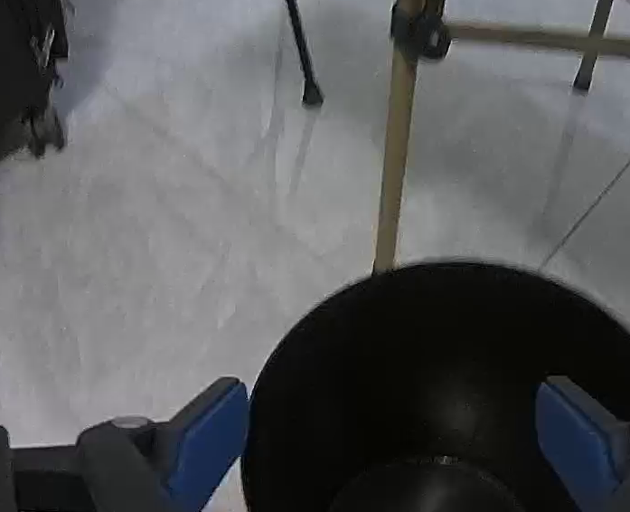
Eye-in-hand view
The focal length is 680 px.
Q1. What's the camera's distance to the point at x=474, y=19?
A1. approx. 95.0 centimeters

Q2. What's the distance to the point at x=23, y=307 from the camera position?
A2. approx. 68.8 centimeters

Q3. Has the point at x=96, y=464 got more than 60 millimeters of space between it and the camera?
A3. yes

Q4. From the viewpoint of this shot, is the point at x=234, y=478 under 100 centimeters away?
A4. yes

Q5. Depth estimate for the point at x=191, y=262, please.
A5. approx. 71.3 centimeters

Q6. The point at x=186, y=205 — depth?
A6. approx. 76.0 centimeters

